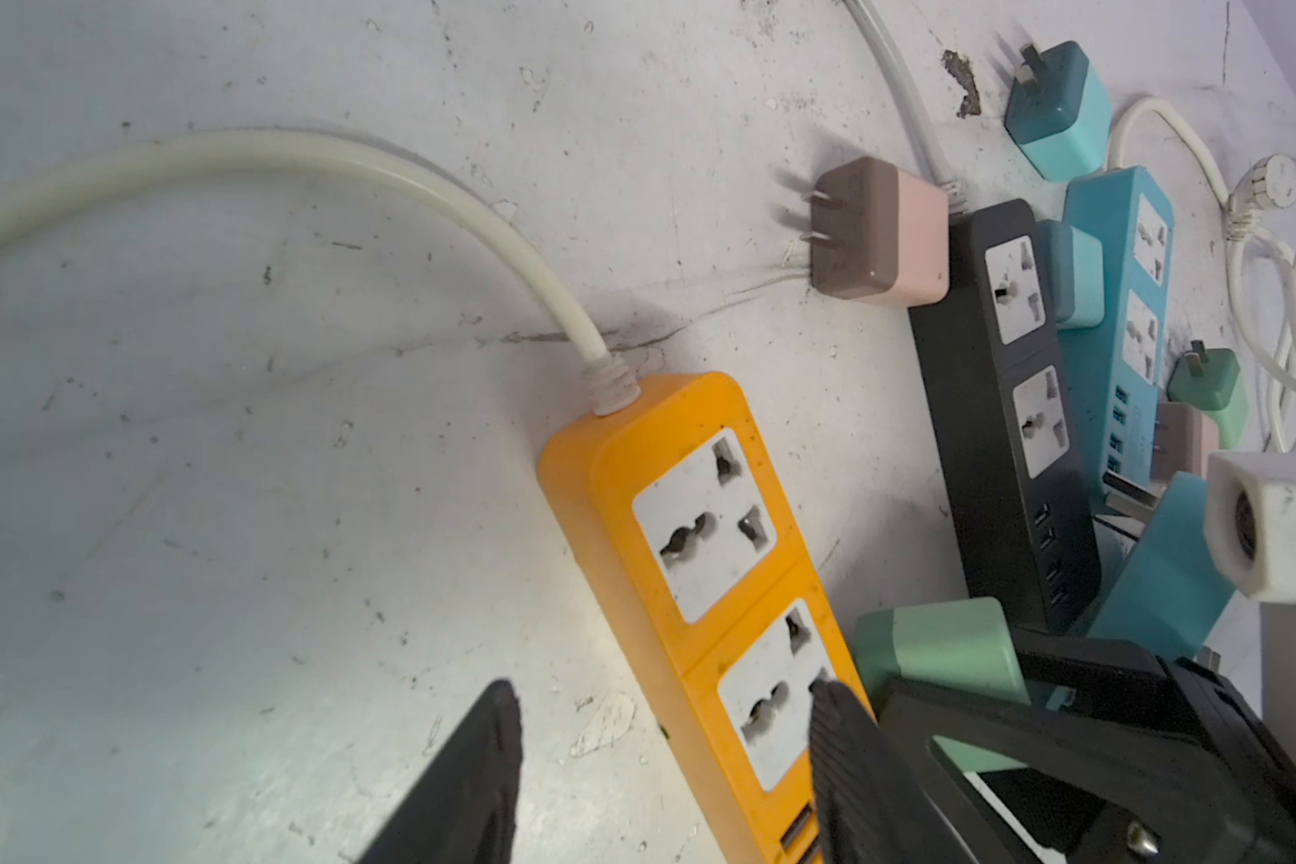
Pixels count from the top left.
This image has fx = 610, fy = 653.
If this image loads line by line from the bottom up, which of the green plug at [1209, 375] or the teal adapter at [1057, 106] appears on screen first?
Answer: The green plug.
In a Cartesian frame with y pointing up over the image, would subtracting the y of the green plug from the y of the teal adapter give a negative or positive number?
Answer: Positive.
